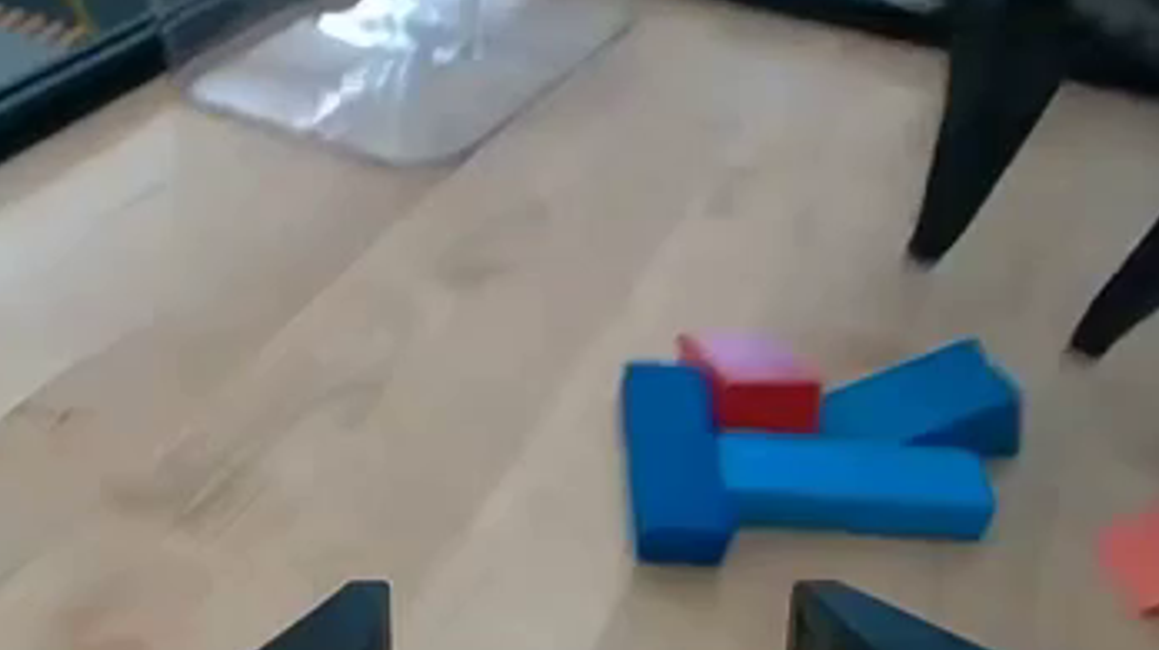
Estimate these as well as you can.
What is the distance between the camera and the red block at (764,381) (centimeters)?
31.6
Planning a pinch grasp on the blue block at (667,431): how wide is it (centimeters)?
2.6
Tell me the distance from the camera to the blue block at (667,431). Report lengths in centimeters.
31.3
